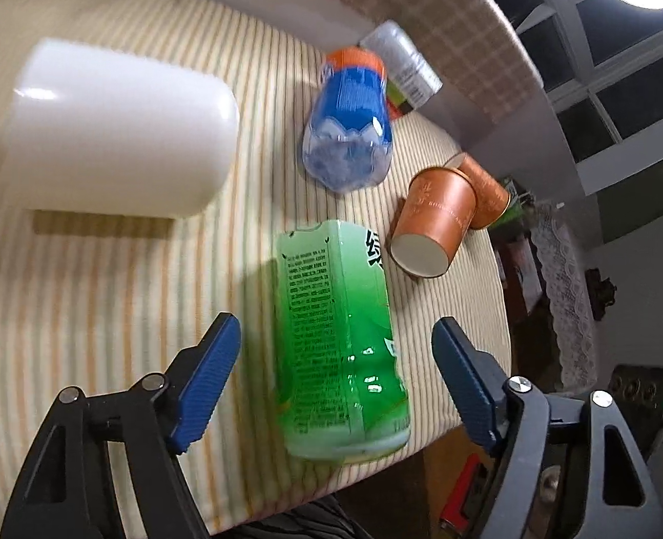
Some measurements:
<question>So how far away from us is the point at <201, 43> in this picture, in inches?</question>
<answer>About 7.6 inches</answer>
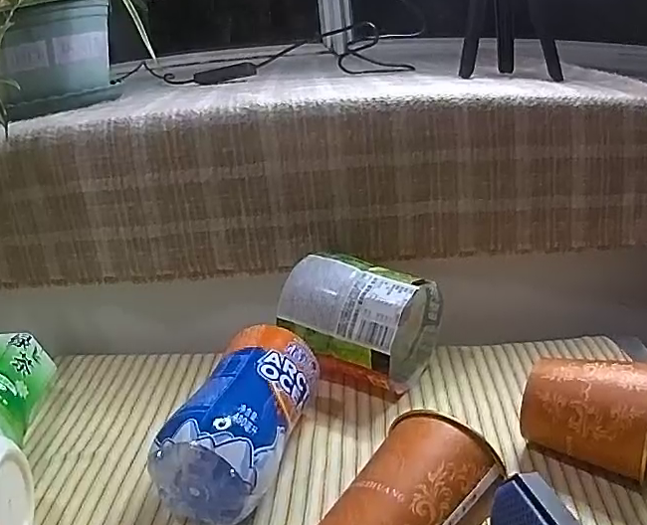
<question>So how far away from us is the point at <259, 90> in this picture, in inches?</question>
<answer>About 20.6 inches</answer>
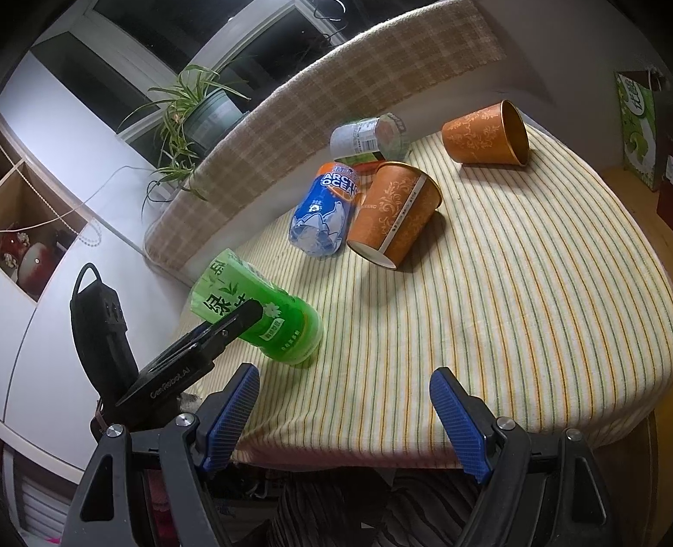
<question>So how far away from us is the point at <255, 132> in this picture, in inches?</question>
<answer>About 16.0 inches</answer>
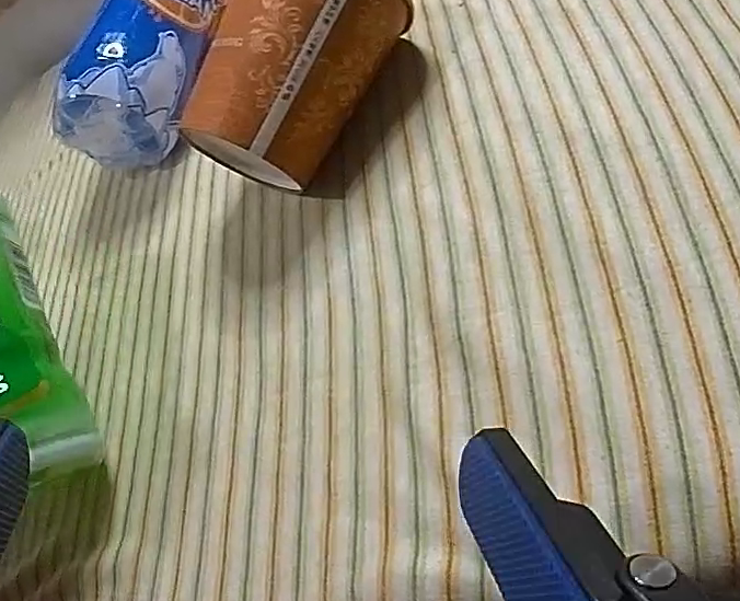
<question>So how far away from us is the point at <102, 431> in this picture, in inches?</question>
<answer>About 10.0 inches</answer>
